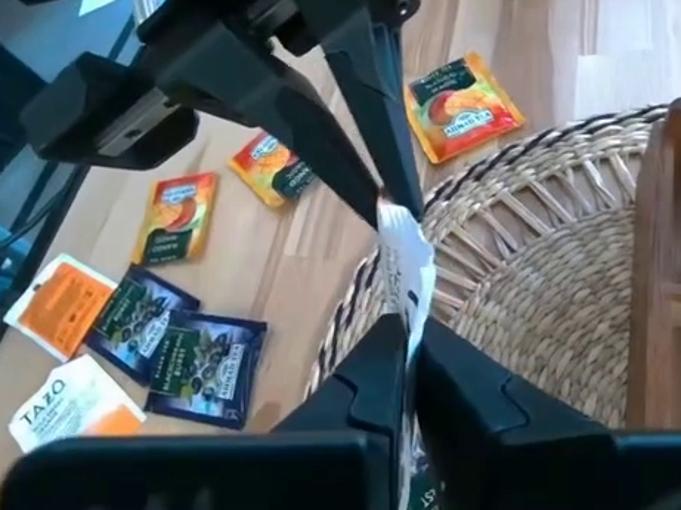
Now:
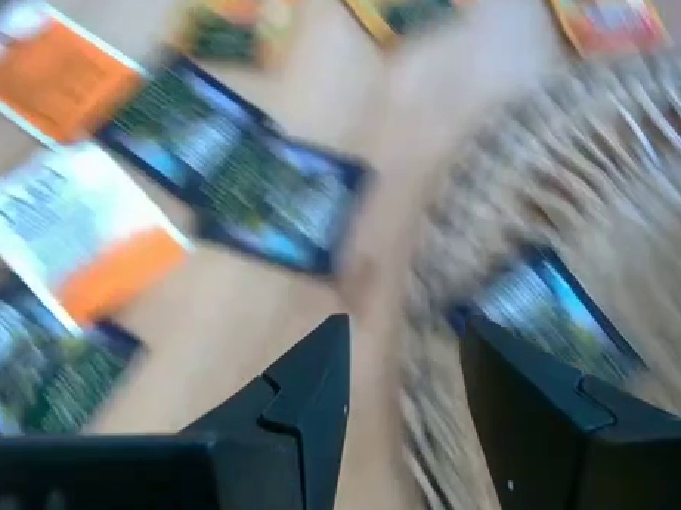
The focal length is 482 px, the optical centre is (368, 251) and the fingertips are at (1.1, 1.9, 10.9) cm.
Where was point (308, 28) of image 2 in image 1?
[221, 215]
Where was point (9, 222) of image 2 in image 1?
[31, 426]
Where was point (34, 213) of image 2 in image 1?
[45, 416]
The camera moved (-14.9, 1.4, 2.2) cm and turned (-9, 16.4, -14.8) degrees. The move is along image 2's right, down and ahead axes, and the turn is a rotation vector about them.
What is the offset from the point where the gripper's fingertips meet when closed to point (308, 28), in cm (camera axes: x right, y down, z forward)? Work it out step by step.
Match in image 1: (221, 215)
Lens distortion: small
With the camera's turn undone = (221, 215) rotated by (9, -16.4, 14.8) degrees = (72, 63)
Shift in x = 72 - 308 = -236 px
Pixels from centre = 72 - 368 = -296 px
Depth = (focal length × move right - pixels from centre × move ahead) / shift = (482 × (-14.9) - (-296) × 2.2) / (-236) = (-7181.8 - (-651.2)) / (-236) = -6530.6 / (-236) = 27.7 cm
Right of the camera = (x - centre x) × depth / focal length = (308 - 368) × 27.7 / 482 = -3.4 cm
Down from the camera = (y - centre y) × depth / focal length = (28 - 251) × 27.7 / 482 = -12.8 cm
From the fingertips = (right, down, depth) - fingertips = (-3.4, -12.8, 27.7) - (1.1, 1.9, 10.9) = (-4.5, -14.7, 16.8) cm
Between the fingers? no
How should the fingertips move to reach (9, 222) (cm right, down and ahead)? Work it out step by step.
Match in image 1: (31, 426)
Lens distortion: small
With the camera's turn undone = (31, 426) rotated by (9, -16.4, 14.8) degrees = (-252, 250)
Shift in x = -252 - 9 = -261 px
Pixels from centre = -252 - 368 = -620 px
Depth = (focal length × move right - pixels from centre × move ahead) / shift = (482 × (-14.9) - (-620) × 2.2) / (-261) = (-7181.8 - (-1364)) / (-261) = -5817.8 / (-261) = 22.3 cm
Right of the camera ≈ -16.9 cm
Down from the camera ≈ -1.3 cm
From the fingertips = (right, down, depth) - fingertips = (-16.9, -1.3, 22.3) - (1.1, 1.9, 10.9) = (-18.0, -3.2, 11.4) cm
Between the fingers? no
